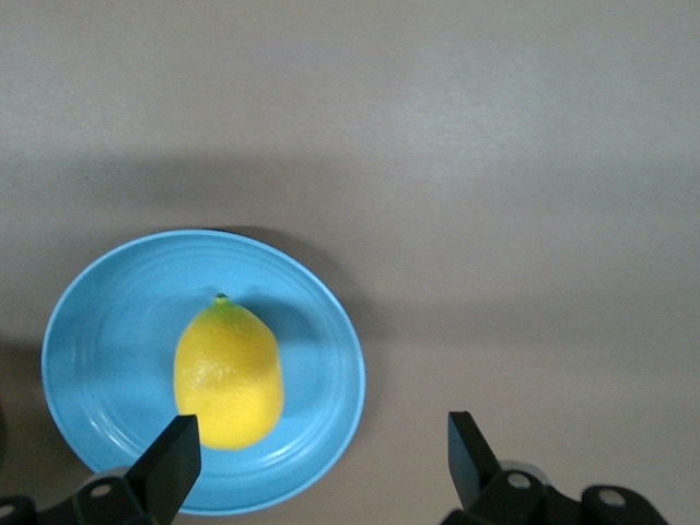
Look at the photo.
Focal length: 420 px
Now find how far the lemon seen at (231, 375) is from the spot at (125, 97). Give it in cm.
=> around 16.9cm
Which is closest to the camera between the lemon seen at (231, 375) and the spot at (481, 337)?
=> the lemon seen at (231, 375)
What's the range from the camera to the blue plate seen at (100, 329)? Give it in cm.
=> around 25.5cm
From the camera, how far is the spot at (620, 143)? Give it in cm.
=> around 26.0cm
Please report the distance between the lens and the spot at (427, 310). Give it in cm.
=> around 28.1cm
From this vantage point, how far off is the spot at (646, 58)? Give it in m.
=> around 0.249m
